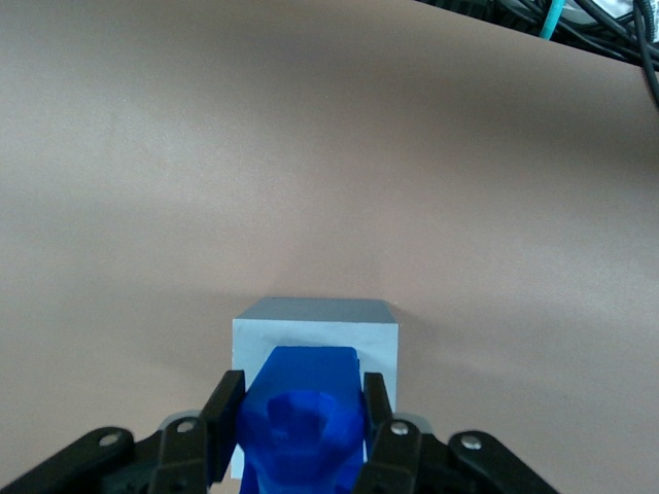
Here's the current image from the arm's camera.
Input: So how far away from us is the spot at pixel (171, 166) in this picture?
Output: 29.1 centimetres
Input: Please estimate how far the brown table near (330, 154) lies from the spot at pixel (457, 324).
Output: 15.6 centimetres
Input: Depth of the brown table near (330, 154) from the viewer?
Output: 28.9 centimetres
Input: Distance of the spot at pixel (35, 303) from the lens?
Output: 29.6 centimetres
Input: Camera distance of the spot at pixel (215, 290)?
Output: 29.3 centimetres
